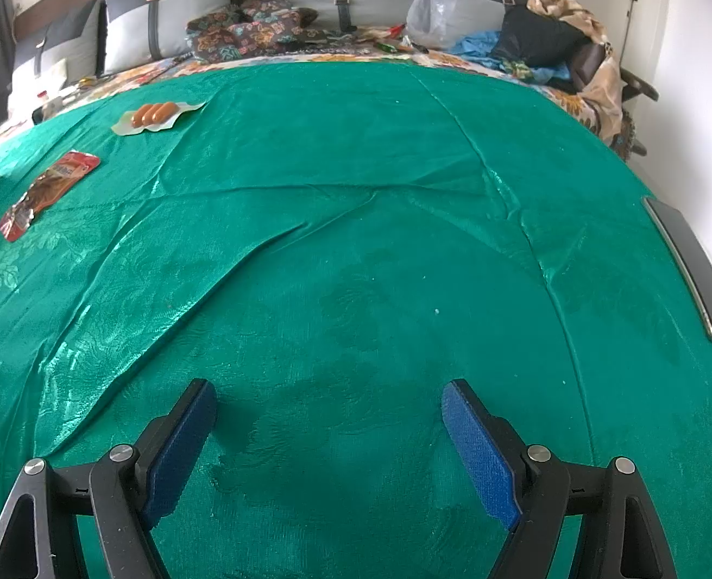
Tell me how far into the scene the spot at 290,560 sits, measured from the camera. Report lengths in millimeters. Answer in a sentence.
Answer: From the lens, the spot at 290,560 is about 78 millimeters away.
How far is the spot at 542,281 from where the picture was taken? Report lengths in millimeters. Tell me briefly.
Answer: The camera depth at the spot at 542,281 is 158 millimeters.
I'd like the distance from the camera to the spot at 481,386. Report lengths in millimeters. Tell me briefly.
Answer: The camera depth at the spot at 481,386 is 121 millimeters.
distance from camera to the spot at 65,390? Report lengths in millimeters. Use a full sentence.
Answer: The camera's distance to the spot at 65,390 comes out to 101 millimeters.
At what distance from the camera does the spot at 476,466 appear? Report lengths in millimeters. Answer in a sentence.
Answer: The camera sees the spot at 476,466 at a depth of 81 millimeters.
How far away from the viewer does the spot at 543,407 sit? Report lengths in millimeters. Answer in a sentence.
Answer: The camera is separated from the spot at 543,407 by 115 millimeters.
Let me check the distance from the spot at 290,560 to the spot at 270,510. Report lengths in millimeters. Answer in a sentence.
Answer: The vector from the spot at 290,560 to the spot at 270,510 has a length of 19 millimeters.
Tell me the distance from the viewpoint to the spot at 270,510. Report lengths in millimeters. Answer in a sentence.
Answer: Relative to the camera, the spot at 270,510 sits at a depth of 89 millimeters.
